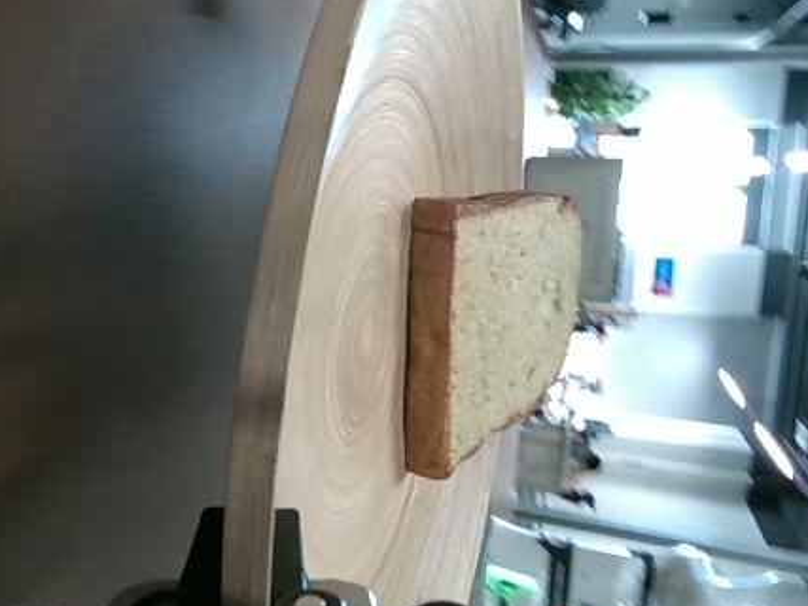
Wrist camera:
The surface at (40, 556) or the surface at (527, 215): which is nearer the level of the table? surface at (40, 556)
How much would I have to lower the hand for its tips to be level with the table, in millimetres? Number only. 65
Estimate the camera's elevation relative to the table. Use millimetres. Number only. 128
